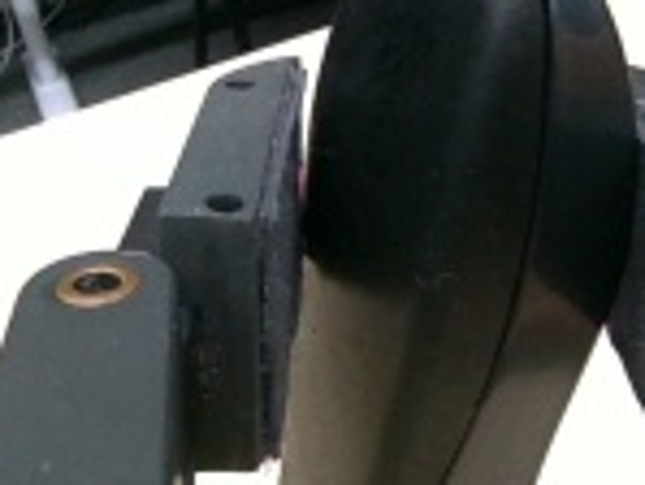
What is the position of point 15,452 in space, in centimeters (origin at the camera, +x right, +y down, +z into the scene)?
(-1.9, 1.3, 6.0)

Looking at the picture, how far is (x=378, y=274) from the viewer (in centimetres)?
9.9

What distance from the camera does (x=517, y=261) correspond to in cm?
8.8

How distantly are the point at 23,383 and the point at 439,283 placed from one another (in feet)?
0.133

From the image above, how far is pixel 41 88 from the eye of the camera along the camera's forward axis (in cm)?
175.7

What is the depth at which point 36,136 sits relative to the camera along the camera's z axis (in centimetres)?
54.4

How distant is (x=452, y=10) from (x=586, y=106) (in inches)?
0.62

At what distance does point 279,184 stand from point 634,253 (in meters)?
0.036

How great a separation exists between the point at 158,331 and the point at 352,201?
0.038 metres

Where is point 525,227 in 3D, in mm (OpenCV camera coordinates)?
(19, -2, 87)

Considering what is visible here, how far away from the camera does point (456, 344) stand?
0.093m

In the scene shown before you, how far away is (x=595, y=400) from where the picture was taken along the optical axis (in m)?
0.352

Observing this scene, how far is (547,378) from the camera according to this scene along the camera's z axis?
9.7cm

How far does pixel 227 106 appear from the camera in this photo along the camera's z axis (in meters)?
0.100

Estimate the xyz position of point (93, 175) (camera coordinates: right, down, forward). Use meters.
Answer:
(-0.121, -0.037, 0.507)

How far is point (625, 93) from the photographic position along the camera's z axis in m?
0.088
